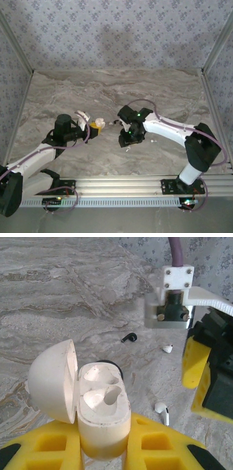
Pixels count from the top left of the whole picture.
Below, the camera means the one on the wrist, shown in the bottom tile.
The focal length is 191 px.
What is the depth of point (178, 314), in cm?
14.7
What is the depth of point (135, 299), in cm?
45.2
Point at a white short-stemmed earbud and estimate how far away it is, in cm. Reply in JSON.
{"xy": [162, 412], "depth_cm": 27.0}
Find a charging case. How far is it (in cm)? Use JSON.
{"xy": [104, 416], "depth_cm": 6.8}
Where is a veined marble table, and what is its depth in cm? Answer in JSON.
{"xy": [15, 310], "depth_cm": 31.3}
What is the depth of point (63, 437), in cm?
6.8
